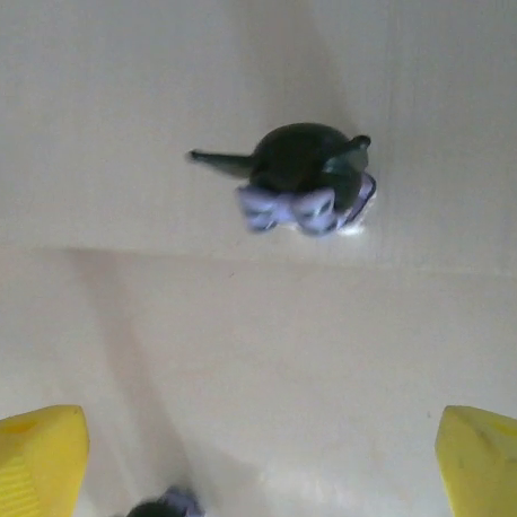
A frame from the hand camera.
The lateral shift required before the jaws line up with the dark figurine @ 309,181 is 0.5 inches right.
In the pointing direction, the distance still to close between the jaws and the dark figurine @ 309,181 is 2.1 inches.
